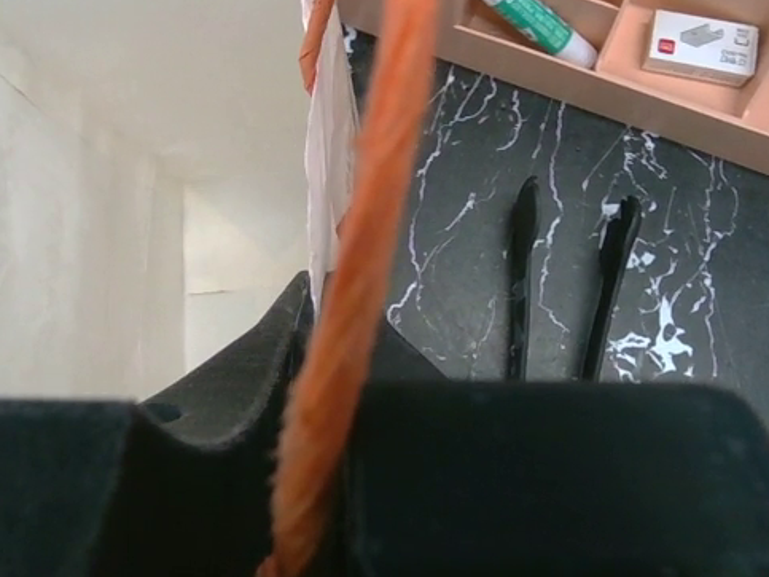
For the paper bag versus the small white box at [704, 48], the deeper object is the small white box.
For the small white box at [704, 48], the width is 3.4 centimeters.
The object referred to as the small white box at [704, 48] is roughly 5.6 centimeters long.
